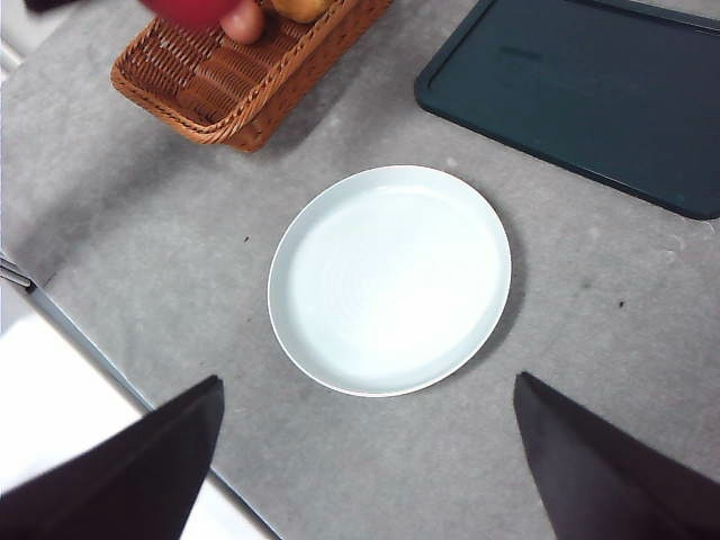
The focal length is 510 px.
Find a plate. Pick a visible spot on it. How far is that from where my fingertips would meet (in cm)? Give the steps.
Where the fingertips would meet: at (372, 390), depth ~ 12.3 cm
Plate: at (389, 279), depth ~ 38.7 cm
Ahead = object depth - fingertip depth = 38.7 - 12.3 = 26.4 cm
Right of the fingertips ~ 1.5 cm
Down from the fingertips ~ -2.1 cm
Distance = sqrt(ahead**2 + right**2 + down**2) = sqrt(26.4**2 + 1.5**2 + (-2.1)**2) = 26.5 cm
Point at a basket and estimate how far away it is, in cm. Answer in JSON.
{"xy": [242, 62], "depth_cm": 53.3}
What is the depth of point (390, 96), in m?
0.466
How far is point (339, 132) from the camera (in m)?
0.466
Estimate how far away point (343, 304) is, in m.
0.389
